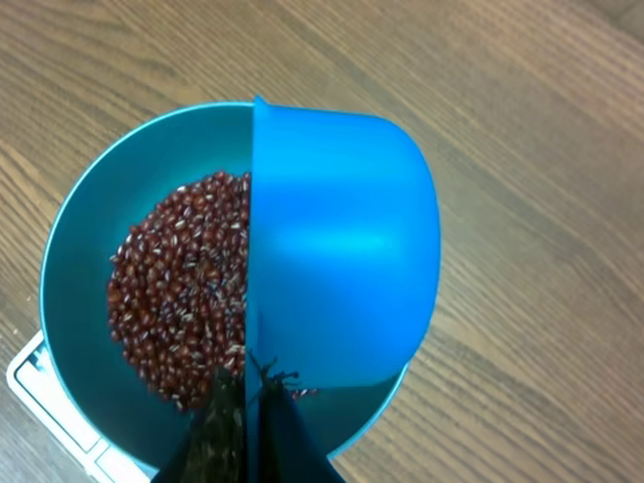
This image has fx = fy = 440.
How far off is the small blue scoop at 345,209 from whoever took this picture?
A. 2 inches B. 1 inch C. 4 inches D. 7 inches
C. 4 inches
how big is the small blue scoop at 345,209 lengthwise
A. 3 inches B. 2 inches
A. 3 inches
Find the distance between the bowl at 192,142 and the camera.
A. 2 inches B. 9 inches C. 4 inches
B. 9 inches
